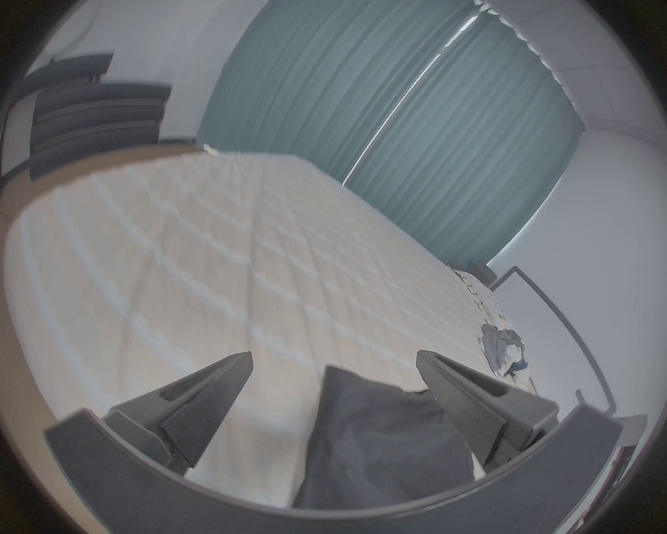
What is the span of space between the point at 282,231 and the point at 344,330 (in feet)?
0.753

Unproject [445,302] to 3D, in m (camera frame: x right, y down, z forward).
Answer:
(0.462, 0.144, 0.657)

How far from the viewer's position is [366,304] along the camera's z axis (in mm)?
346

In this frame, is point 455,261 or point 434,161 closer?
point 434,161

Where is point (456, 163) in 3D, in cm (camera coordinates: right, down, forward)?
(103.8, -86.3, 118.4)

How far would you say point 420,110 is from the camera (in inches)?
40.78

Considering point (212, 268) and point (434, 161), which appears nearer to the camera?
point (212, 268)

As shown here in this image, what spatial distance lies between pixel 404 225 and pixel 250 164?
1398 millimetres

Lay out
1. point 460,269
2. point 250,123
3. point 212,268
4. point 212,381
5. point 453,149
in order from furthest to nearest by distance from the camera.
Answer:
point 460,269 → point 250,123 → point 453,149 → point 212,268 → point 212,381

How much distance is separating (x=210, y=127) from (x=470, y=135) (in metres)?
2.374

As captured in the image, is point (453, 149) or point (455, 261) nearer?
point (453, 149)

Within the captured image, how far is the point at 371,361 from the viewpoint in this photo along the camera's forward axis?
25.1cm

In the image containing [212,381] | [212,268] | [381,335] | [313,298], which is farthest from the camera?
[381,335]

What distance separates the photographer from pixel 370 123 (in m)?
1.169

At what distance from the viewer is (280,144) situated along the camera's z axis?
135.4cm

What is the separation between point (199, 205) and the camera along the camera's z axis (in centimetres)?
26.3

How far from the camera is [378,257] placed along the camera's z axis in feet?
1.841

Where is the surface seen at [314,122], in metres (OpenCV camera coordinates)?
(-0.140, -1.178, 1.222)

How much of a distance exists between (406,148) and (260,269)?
1528 mm

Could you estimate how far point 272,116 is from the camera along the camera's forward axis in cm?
122.3

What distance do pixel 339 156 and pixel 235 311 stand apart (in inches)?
59.83

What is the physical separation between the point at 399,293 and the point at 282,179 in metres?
0.539

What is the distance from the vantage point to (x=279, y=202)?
44.5cm
